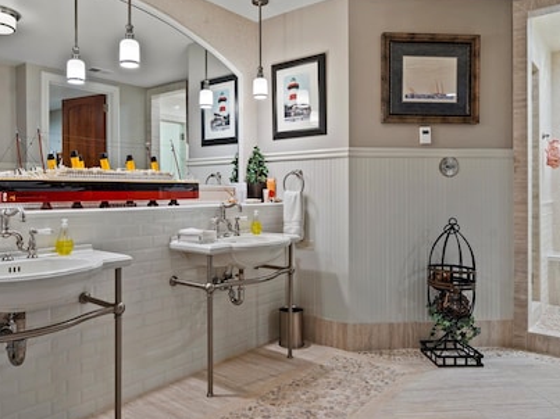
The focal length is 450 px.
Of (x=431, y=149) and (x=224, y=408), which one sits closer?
(x=224, y=408)

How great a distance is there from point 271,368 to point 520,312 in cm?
183

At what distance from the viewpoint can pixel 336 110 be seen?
3.24 metres

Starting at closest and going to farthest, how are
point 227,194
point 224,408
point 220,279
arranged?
point 224,408 < point 220,279 < point 227,194

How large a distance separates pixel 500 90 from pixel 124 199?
269cm

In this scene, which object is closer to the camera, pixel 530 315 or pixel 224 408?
pixel 224 408

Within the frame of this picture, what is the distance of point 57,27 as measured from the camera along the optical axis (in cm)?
237

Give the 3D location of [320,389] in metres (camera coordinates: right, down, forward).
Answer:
(0.22, 1.02, 2.64)

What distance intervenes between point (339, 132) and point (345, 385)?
1665 millimetres

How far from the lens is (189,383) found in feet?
8.74

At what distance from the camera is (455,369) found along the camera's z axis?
2.97m

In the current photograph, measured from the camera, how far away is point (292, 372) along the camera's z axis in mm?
2861

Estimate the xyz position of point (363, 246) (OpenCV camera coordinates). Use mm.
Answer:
(584, 256, 3243)

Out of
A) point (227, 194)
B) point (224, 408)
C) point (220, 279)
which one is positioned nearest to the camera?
point (224, 408)

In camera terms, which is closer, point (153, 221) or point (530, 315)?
point (153, 221)

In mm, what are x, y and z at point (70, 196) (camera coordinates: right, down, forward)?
(-1080, -69, 2269)

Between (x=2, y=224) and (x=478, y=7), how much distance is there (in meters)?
3.30

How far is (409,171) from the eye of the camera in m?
3.26

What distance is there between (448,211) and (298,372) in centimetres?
155

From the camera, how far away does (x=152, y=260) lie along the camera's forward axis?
2.52 m

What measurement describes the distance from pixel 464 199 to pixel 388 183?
22.4 inches

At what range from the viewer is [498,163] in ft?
10.8

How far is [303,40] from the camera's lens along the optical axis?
11.1 ft
